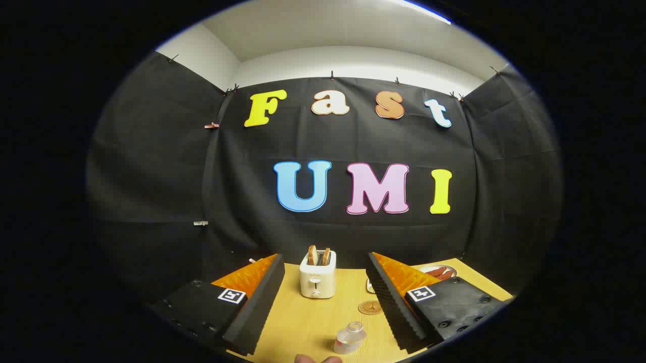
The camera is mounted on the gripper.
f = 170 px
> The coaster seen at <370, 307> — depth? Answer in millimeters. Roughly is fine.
About 396 mm.
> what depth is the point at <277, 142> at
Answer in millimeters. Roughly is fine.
About 876 mm.
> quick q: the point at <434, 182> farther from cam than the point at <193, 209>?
Yes.
